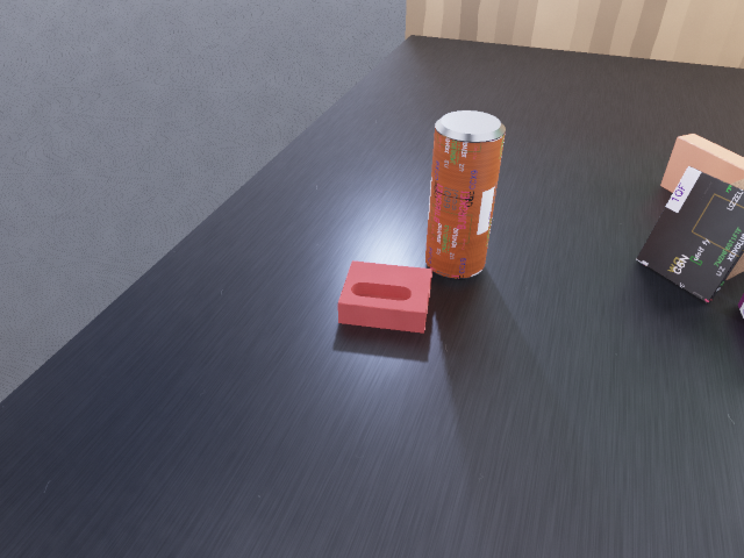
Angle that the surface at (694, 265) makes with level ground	71 degrees
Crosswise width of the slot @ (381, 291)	18 millimeters
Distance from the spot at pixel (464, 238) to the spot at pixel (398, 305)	81 millimeters
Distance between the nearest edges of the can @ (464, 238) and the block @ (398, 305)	15 millimeters
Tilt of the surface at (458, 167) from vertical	0 degrees
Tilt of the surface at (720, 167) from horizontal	90 degrees
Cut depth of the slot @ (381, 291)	12 millimeters
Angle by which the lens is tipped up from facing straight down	52 degrees
